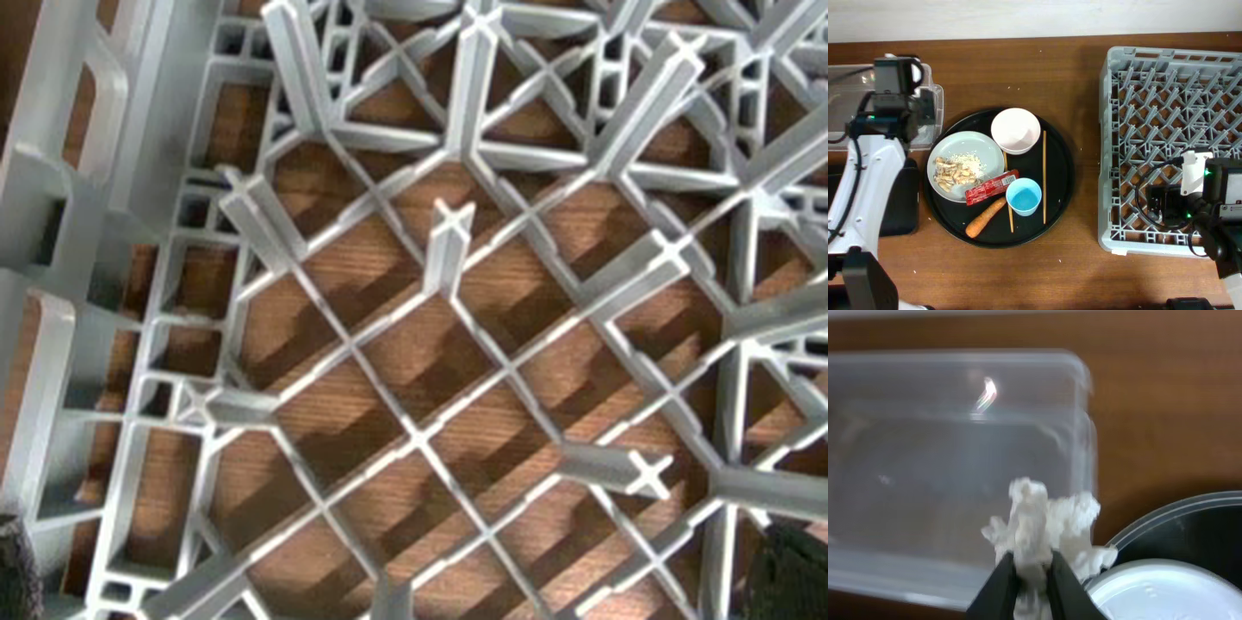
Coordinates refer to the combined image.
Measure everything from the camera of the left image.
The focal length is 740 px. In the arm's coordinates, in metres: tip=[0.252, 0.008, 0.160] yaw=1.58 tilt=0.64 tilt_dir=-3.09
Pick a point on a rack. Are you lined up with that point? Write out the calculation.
Rack: at (432, 242)
Going straight down, the gripper lands at: (397, 485)
Gap right in the picture: about 0.010 m
Gap up in the picture: about 0.064 m
Picture right, in the arm's axes = (cos(yaw), sin(yaw)) = (cos(1.58), sin(1.58)) = (-0.009, 1.000)
Picture up, in the arm's axes = (-sin(yaw), cos(yaw)) = (-1.000, -0.009)
Move = gap right * picture right + gap up * picture up = 0.010 * (-0.009, 1.000) + 0.064 * (-1.000, -0.009) = (-0.064, 0.009) m
Target = tip + move = (0.252, 0.008) + (-0.064, 0.009) = (0.188, 0.017) m
Distance to move = sqrt((-0.064)^2 + 0.009^2) = 0.065 m
Lined up (within 0.02 m)? 0.065 >= 0.02, so no
